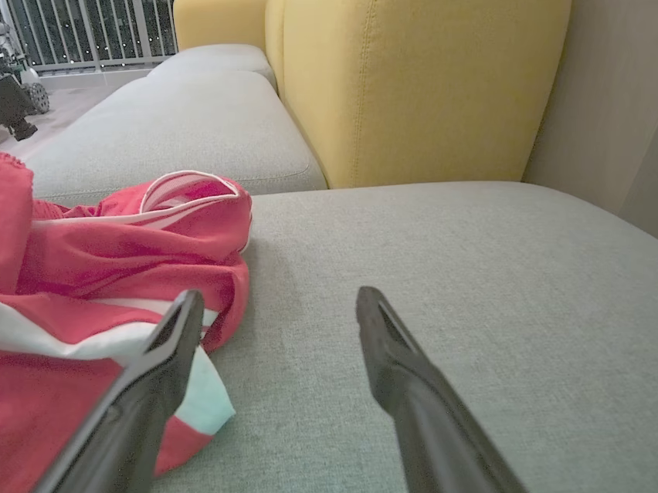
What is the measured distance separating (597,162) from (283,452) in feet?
1.737

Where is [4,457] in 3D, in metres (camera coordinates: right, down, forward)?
(-0.141, 0.093, 0.148)

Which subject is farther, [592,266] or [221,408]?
[592,266]

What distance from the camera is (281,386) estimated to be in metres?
0.212

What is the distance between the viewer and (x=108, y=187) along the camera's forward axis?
0.549 meters

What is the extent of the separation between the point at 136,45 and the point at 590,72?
382.0cm

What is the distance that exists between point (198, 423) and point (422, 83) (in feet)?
1.625

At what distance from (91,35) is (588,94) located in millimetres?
3986

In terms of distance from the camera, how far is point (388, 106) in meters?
0.539

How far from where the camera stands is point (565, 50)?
54.9 cm

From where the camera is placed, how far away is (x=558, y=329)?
0.868 ft

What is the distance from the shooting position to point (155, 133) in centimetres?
67.5

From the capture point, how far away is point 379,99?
53.5cm

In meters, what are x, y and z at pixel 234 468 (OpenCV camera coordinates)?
(-0.043, 0.103, 0.176)

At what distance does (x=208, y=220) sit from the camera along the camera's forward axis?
262 mm

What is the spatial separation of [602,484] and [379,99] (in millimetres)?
466

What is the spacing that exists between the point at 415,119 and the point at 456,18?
5.05 inches

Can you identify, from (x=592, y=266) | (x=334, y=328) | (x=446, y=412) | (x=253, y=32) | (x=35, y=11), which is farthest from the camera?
(x=35, y=11)

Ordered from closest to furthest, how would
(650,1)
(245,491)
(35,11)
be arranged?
(245,491), (650,1), (35,11)

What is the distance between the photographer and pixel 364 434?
19.6 cm

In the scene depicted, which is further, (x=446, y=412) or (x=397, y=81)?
(x=397, y=81)

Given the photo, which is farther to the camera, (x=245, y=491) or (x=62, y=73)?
(x=62, y=73)

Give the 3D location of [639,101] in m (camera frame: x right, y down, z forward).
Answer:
(0.343, -0.161, 0.459)
